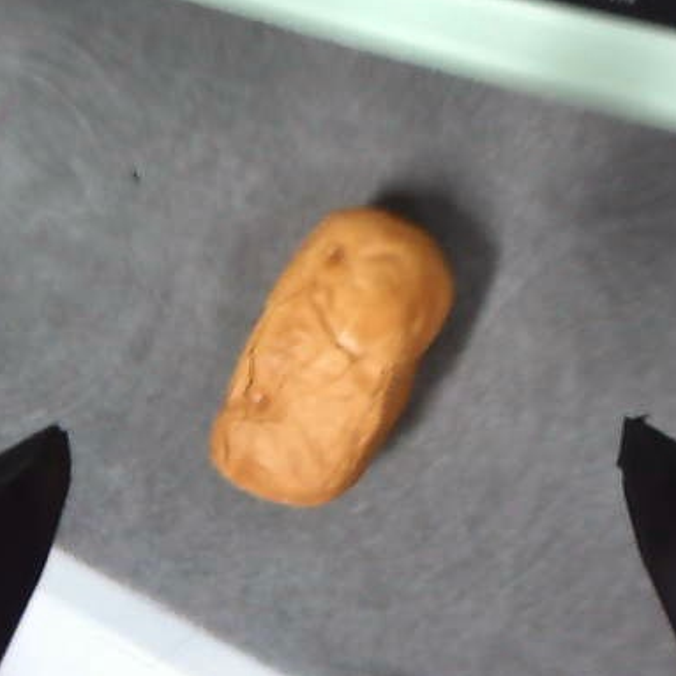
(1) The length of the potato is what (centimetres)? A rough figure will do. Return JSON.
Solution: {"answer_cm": 9}
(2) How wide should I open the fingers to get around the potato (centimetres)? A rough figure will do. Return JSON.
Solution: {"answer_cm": 5}
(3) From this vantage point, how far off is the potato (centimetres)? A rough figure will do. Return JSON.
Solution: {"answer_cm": 21}
